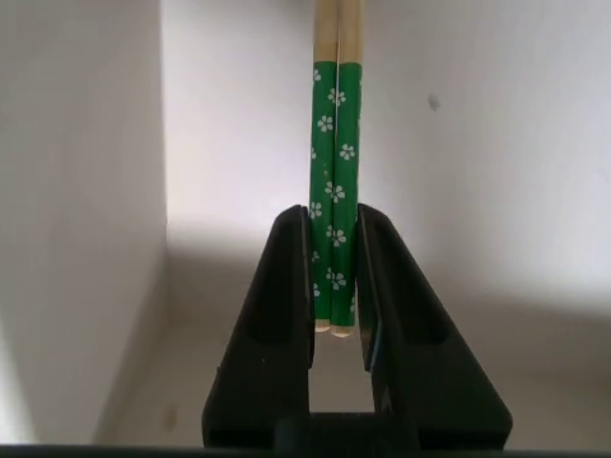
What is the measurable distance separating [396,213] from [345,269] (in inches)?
5.71

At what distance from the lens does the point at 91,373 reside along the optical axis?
19.3 centimetres

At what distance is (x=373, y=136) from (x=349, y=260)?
130 mm

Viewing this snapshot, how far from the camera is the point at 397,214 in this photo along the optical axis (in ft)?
0.83

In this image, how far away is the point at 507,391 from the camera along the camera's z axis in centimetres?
27.6

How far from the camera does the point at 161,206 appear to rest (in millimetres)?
253

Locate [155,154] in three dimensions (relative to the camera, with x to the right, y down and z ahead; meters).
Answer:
(-0.084, -0.042, 0.234)

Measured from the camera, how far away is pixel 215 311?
11.26 inches

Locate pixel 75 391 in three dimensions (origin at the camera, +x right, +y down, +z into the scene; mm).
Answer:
(-101, 72, 181)

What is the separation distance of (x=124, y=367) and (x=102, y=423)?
0.095ft

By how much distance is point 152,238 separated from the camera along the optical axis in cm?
24.4

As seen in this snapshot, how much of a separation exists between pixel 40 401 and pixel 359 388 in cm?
17.1

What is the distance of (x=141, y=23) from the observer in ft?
0.64

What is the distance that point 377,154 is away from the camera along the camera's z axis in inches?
9.24

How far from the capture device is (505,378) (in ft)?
0.94

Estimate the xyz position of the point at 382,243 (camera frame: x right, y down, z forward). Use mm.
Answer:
(20, 4, 109)
